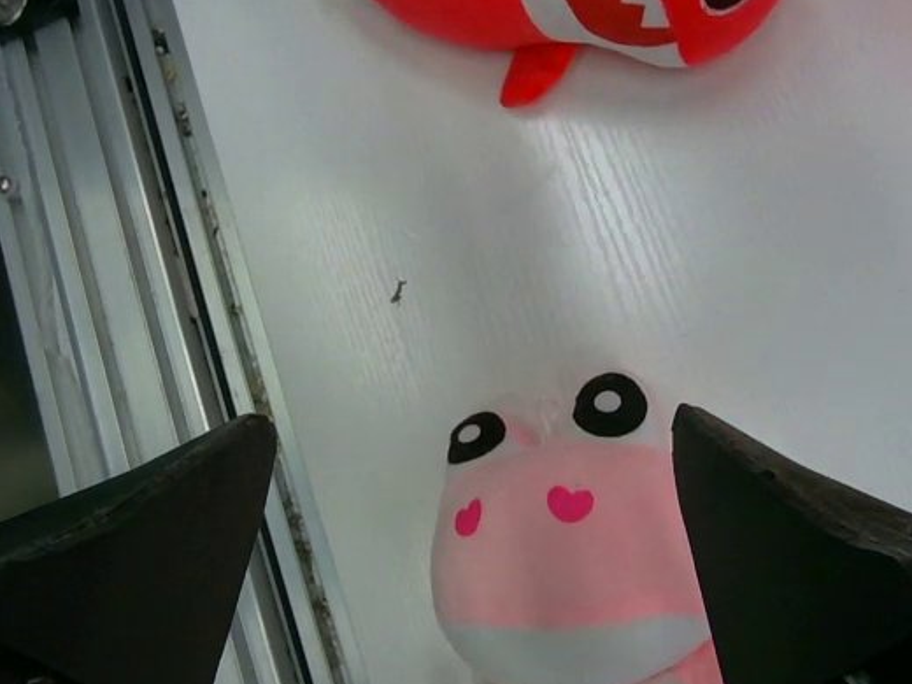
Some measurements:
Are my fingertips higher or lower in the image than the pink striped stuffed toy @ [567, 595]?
Higher.
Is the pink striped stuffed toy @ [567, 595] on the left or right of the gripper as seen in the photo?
Right.
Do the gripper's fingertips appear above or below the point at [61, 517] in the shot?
Above.
